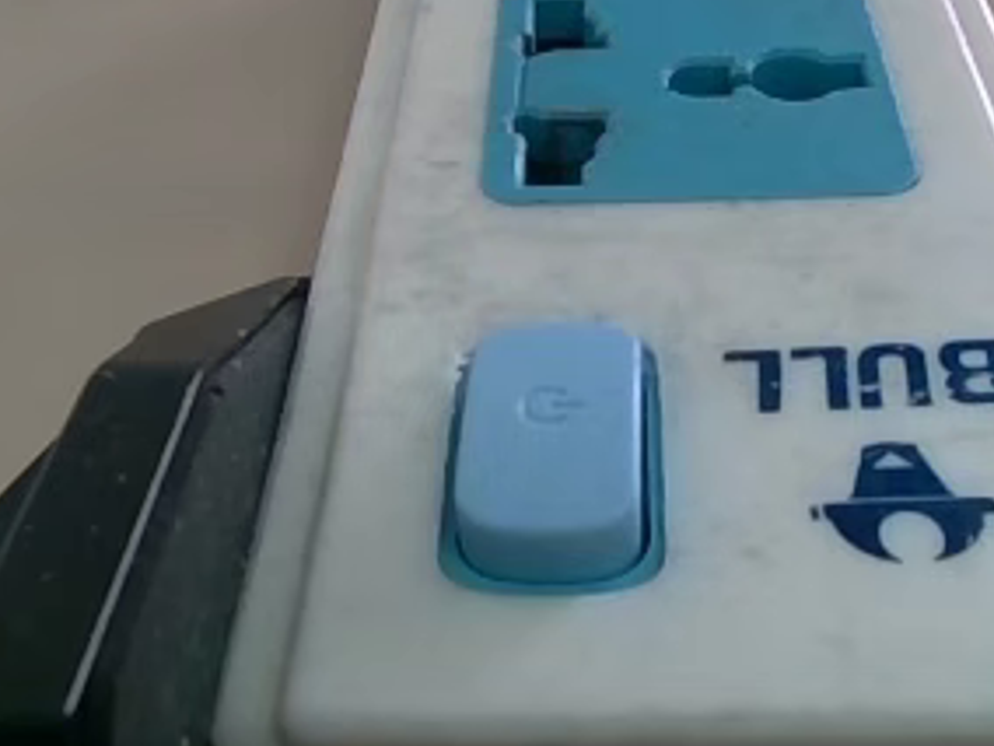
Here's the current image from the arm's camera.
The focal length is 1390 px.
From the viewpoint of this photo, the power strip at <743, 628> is 7.1 centimeters away.
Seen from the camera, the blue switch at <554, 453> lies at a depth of 7.7 centimeters.
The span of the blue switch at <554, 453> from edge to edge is 1.2 centimeters.
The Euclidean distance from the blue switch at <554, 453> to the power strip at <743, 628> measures 1.4 centimeters.
